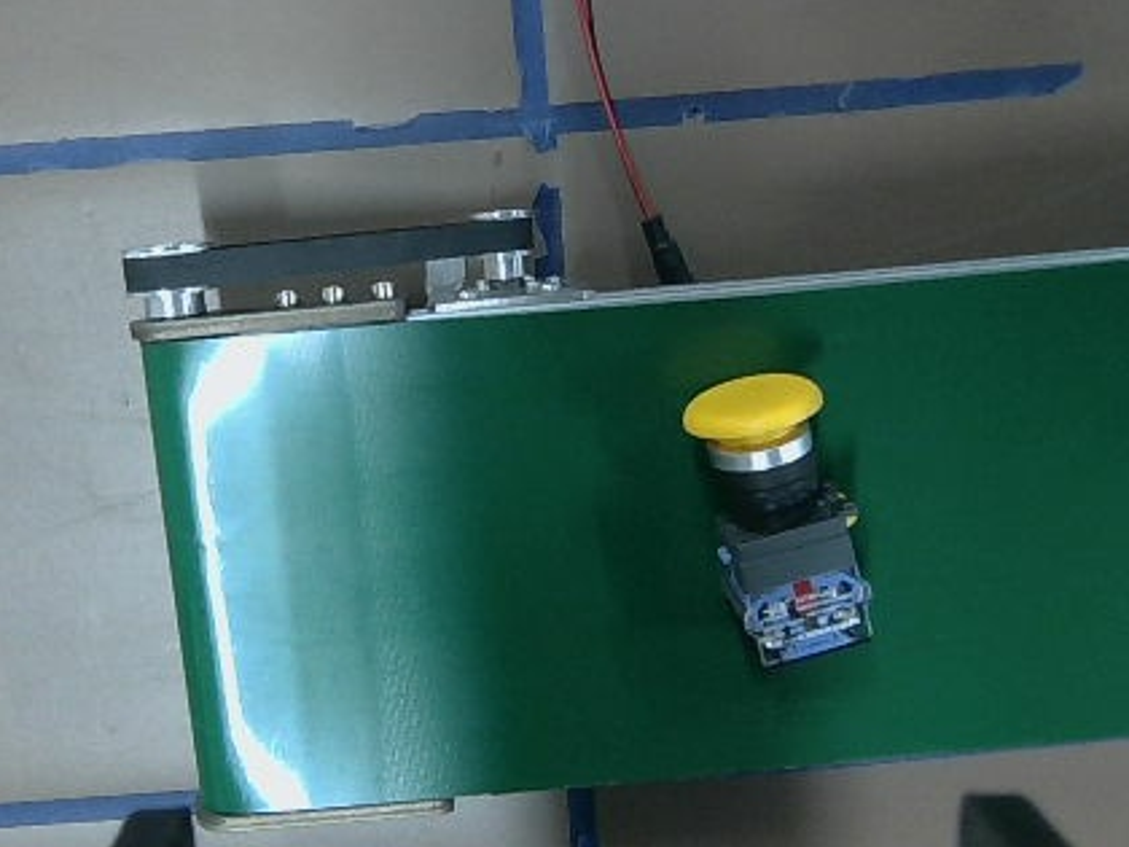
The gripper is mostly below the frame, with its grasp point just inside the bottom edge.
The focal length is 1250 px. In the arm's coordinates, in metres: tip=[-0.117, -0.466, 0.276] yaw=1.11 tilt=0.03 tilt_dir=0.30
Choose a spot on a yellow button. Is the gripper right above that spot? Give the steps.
Yellow button: at (745, 415)
Going straight down, the gripper lands at: (503, 482)
Gap right in the picture ≈ 0.068 m
Gap up in the picture ≈ 0.021 m
Picture right, in the arm's axes = (cos(yaw), sin(yaw)) = (cos(1.11), sin(1.11)) = (0.445, 0.896)
Picture up, in the arm's axes = (-sin(yaw), cos(yaw)) = (-0.896, 0.445)
Move = gap right × picture right + gap up × picture up = 0.068 × (0.445, 0.896) + 0.021 × (-0.896, 0.445) = (0.011, 0.070) m
Goal = tip + move = (-0.117, -0.466) + (0.011, 0.070) = (-0.106, -0.396) m
Length of the move = √(0.011² + 0.070²) = 0.071 m
Lined up (within 0.02 m)? 0.071 ≥ 0.02, so no
